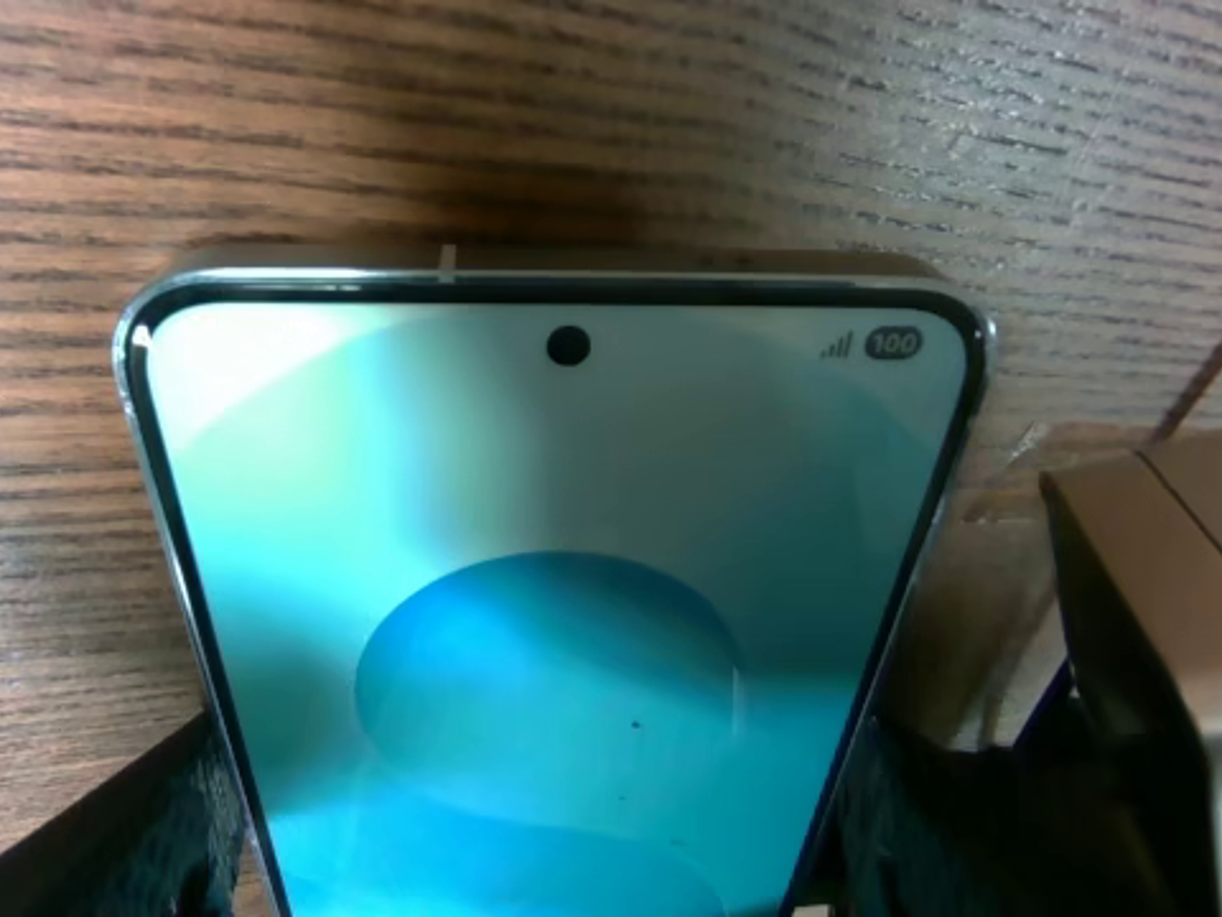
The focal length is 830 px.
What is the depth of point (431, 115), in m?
0.068
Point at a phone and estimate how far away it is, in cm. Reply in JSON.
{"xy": [546, 480], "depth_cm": 7.1}
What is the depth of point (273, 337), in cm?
6.3
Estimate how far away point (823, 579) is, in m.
0.079
